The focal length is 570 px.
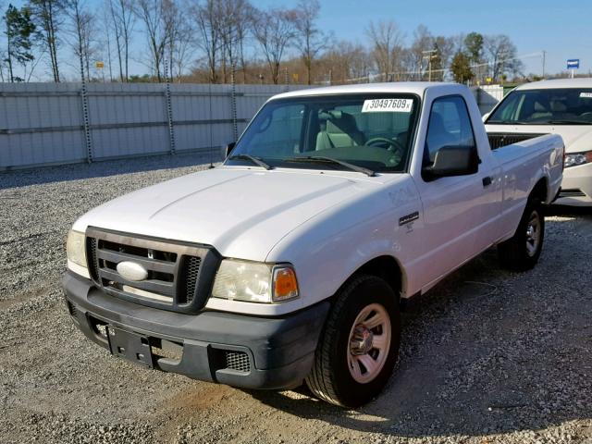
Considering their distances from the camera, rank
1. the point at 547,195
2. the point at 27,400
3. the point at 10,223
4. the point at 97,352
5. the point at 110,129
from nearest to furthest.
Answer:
the point at 27,400 → the point at 97,352 → the point at 547,195 → the point at 10,223 → the point at 110,129

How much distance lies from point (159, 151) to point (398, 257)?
1635 cm

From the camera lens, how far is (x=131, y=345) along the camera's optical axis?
3.02m

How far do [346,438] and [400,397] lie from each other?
541 millimetres

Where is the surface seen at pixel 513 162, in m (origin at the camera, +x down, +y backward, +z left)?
(-0.54, -5.15, -1.99)

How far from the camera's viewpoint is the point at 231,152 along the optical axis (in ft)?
15.4

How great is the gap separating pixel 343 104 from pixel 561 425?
260cm

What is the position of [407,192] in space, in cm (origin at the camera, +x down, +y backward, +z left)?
(-19, -361, -71)

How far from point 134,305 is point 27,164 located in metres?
13.7

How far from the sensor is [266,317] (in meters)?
2.71

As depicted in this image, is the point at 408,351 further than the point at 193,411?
Yes

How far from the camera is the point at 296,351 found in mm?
2740

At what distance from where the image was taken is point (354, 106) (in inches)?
167

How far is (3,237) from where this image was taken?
299 inches

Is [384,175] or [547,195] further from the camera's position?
[547,195]

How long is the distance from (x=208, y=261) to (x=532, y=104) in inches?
307

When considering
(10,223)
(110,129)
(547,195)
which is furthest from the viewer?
(110,129)

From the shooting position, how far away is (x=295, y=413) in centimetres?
333

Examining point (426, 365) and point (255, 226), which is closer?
point (255, 226)

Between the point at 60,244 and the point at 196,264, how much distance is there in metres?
5.02

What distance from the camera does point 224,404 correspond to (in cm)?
344

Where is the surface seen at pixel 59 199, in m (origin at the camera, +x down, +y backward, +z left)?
(-0.43, -10.68, 4.47)

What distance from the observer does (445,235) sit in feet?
13.2
